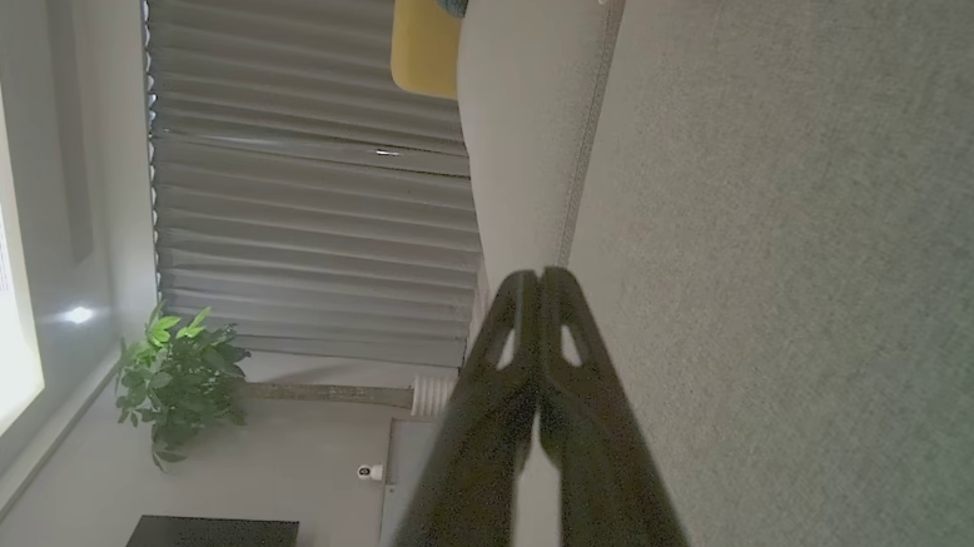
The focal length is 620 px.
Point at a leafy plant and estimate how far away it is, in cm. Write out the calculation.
Location: (179, 363)
Endpoints: (176, 460), (186, 324)
Span in pixels = √((186 - 176)² + (460 - 324)²) = 136 px
Physical span ≈ 73.9 cm
Distance from the camera = focal length · physical span / span in pixels = 620 · 73.9 / 136 = 336.9 cm
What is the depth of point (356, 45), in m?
3.639
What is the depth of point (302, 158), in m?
3.818
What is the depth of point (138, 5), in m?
3.364
